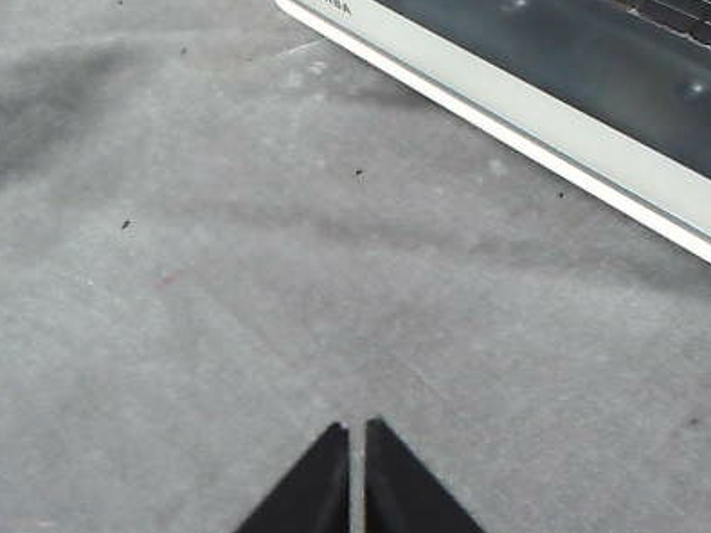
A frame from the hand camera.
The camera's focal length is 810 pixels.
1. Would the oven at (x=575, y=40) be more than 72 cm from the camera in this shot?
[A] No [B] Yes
[A] No
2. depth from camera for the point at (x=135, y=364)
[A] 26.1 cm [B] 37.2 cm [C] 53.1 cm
[B] 37.2 cm
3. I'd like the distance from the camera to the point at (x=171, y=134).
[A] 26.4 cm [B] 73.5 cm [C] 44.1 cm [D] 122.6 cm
[C] 44.1 cm
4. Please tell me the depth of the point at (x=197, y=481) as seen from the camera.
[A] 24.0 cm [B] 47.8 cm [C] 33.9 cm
[C] 33.9 cm
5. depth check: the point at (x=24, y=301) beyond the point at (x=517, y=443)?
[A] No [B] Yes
[B] Yes
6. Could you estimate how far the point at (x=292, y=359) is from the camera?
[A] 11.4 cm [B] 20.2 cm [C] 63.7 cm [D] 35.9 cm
[D] 35.9 cm
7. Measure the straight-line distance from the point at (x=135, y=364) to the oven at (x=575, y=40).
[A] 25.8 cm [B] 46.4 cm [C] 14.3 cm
[A] 25.8 cm
